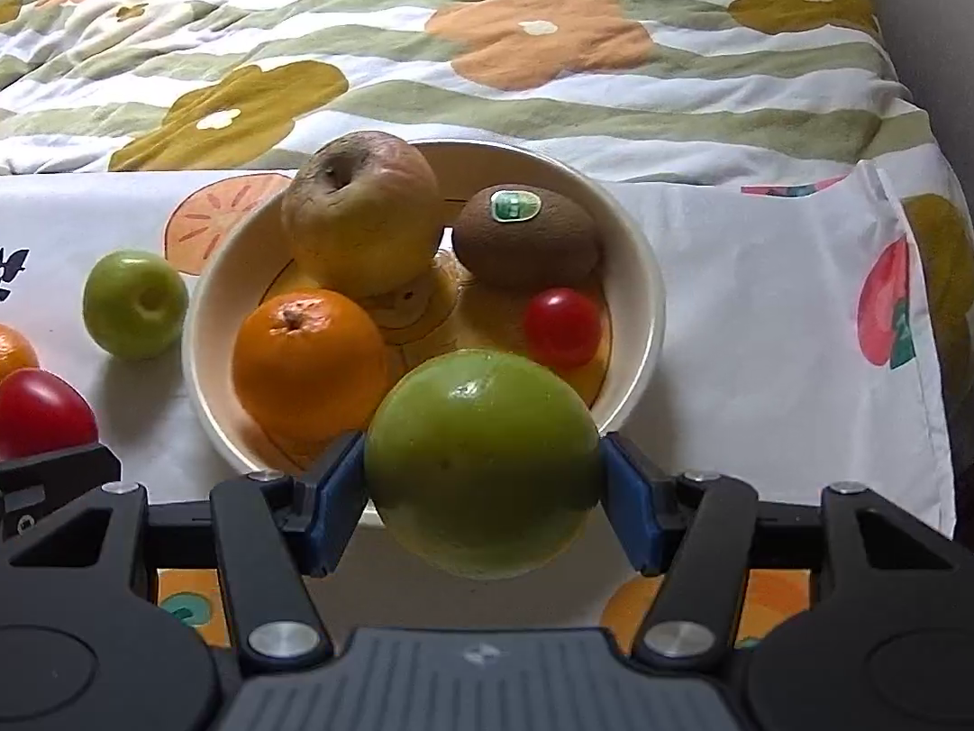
### Give the position of the kiwi in the camera frame (x right, y down, z forward), in centimeters.
(1.9, -2.0, 28.2)

### Report the vector from the camera to the small green apple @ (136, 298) as three numbers in centimeters, with axes x right, y down, z forward.
(-15.5, 0.6, 27.8)

